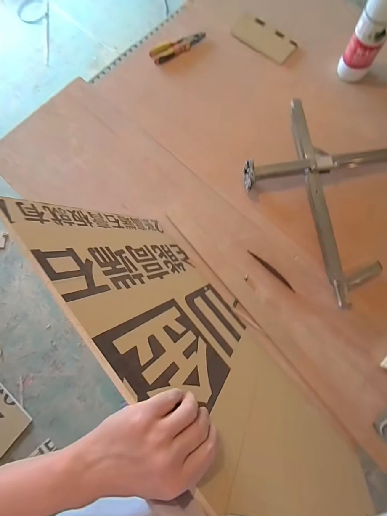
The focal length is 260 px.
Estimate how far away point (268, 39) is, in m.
0.84
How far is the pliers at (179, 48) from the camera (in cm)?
85.0
